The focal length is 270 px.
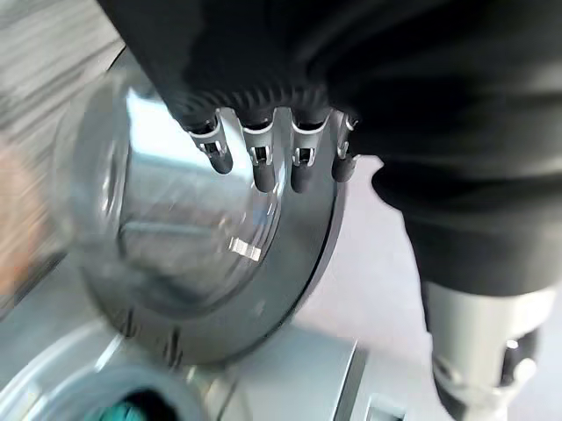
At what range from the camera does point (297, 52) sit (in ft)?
0.19

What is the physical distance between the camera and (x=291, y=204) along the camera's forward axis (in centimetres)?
27.9

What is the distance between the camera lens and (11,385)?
37.5 cm

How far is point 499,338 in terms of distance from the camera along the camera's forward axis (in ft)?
0.22

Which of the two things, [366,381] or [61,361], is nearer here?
[366,381]

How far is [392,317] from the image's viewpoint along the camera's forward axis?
0.66 meters

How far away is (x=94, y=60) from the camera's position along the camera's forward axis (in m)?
0.59

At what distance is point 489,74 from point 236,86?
0.06 metres

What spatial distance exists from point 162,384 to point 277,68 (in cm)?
40.8

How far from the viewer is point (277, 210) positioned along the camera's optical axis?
0.29 m

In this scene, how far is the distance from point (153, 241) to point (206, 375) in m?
0.18

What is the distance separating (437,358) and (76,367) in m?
0.49

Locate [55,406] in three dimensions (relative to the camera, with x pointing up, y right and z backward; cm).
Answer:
(-24.8, -31.9, -37.6)

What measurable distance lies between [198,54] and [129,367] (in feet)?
1.44

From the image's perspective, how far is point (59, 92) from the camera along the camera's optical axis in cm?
55.1

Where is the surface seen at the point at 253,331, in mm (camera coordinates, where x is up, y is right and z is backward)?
(-111, -35, -293)

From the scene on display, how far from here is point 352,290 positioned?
0.73m

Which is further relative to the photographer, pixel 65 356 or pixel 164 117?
pixel 65 356

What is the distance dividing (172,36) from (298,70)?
30 mm

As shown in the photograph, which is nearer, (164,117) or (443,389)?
(443,389)

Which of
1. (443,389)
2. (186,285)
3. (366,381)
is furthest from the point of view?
(186,285)

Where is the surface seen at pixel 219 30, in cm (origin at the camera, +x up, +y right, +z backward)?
(4.3, -1.4, -5.9)

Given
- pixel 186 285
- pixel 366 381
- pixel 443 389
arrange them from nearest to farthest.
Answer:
pixel 443 389 → pixel 366 381 → pixel 186 285
